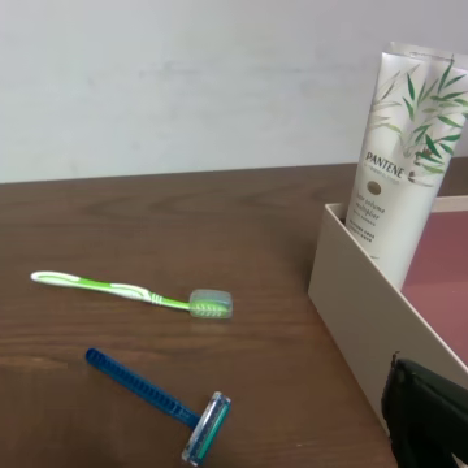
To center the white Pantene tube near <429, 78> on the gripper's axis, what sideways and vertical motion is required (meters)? 0.155 right; 0.046 up
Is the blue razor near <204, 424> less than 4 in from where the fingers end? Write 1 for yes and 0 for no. 0
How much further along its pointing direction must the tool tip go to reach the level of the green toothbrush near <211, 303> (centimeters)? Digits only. 22.3
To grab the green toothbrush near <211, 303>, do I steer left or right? right
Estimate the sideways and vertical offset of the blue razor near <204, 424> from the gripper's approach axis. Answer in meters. 0.019 right; 0.146 down
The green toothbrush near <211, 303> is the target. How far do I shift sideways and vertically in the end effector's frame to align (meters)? 0.031 right; 0.136 down
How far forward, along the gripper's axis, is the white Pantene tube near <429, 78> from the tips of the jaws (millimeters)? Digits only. 199
